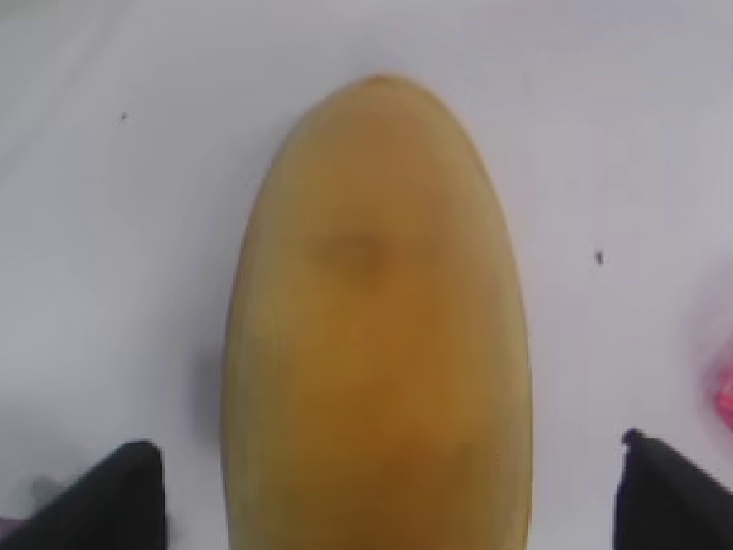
**From the camera, how far is the bread near column 377, row 393? No need to be exact.**
13 centimeters.

**Please give the horizontal and the vertical move that line up the jaws with the bread near column 377, row 393. No need to be exact.**
0 centimeters left, 1 centimeter up.

